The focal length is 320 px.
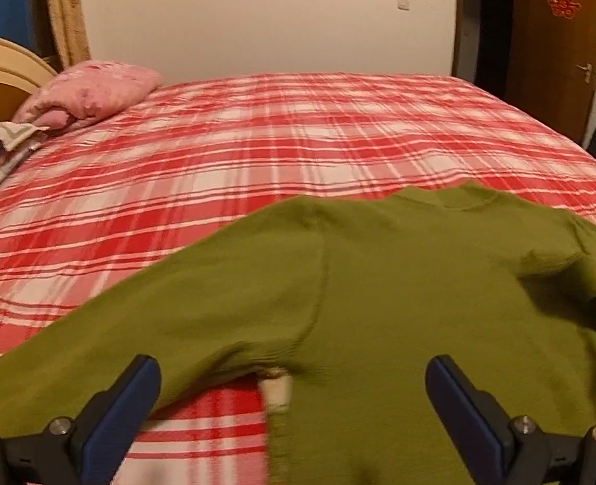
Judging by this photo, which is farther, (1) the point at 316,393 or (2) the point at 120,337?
(2) the point at 120,337

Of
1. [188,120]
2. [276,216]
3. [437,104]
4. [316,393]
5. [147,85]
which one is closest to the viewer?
[316,393]

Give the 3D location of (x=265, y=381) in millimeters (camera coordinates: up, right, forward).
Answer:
(-79, -19, 170)

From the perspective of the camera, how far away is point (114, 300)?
0.21 metres

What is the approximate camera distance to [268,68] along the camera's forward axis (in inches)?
70.61

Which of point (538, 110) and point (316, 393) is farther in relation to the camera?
point (538, 110)

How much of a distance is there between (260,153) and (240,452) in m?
0.39

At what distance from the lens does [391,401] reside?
15.8 cm

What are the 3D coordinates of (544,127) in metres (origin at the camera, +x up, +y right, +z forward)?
(0.367, 0.752, 0.711)

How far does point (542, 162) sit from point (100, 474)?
2.372ft

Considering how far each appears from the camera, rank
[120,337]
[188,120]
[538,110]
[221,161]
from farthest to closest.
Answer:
[538,110]
[188,120]
[221,161]
[120,337]

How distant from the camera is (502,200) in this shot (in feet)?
1.08

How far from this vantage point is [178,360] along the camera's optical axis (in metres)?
0.17

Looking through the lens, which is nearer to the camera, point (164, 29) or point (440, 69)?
point (164, 29)

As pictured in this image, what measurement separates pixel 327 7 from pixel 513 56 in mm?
1813

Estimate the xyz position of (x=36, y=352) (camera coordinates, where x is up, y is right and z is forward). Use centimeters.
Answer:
(-8.0, -20.1, 17.2)

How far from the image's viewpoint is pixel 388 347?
0.618 ft

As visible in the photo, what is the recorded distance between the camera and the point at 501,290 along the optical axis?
0.731 ft

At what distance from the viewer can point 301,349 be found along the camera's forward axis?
184 millimetres

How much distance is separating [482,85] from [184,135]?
422.4cm

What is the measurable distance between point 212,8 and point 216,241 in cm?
189.4

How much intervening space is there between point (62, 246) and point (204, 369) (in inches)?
10.29

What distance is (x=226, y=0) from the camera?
1.46 meters
